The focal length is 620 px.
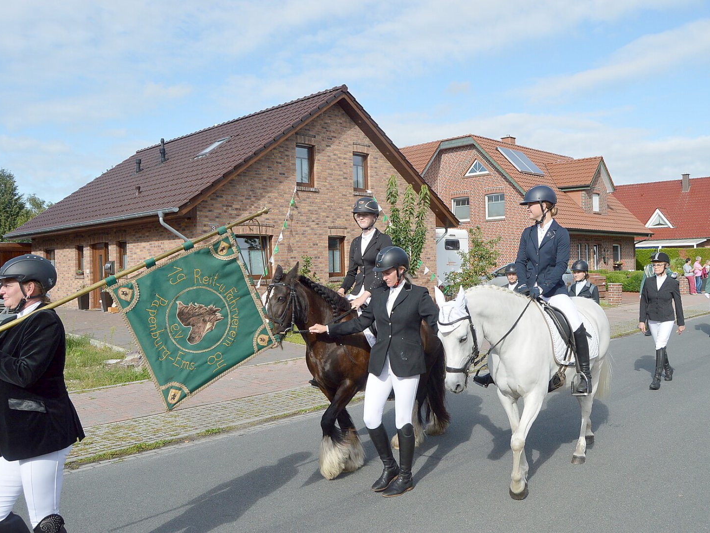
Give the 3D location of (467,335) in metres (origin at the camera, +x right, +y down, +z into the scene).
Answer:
(0.86, 0.53, 4.72)

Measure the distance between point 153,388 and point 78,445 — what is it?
2794 millimetres

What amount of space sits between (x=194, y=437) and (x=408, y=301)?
11.5 feet

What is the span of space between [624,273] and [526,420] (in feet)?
98.3

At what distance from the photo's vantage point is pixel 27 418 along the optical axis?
326 centimetres

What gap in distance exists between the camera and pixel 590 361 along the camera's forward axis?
248 inches

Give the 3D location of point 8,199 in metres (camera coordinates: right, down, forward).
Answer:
(-27.88, -5.42, 50.10)

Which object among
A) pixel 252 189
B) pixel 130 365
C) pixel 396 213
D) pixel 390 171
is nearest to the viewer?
pixel 130 365

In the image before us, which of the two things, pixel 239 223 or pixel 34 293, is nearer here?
pixel 34 293

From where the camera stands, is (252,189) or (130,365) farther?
(252,189)

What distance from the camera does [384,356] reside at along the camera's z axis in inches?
198

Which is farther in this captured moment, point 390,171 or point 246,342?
point 390,171

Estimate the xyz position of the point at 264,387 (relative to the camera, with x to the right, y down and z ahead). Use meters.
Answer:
(-1.44, 1.91, 9.81)

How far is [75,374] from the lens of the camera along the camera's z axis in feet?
34.5

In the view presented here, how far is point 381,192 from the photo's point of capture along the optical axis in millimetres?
22985

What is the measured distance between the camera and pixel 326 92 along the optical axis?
2162 centimetres

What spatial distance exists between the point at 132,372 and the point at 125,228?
10834mm

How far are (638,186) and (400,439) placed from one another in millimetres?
56759

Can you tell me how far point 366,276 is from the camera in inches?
250

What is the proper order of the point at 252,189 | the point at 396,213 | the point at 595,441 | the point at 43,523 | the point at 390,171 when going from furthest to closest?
the point at 390,171 > the point at 252,189 > the point at 396,213 > the point at 595,441 > the point at 43,523

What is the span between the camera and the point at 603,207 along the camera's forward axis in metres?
36.6

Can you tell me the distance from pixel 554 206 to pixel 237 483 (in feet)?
13.3

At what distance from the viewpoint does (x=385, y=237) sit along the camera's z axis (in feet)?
20.8
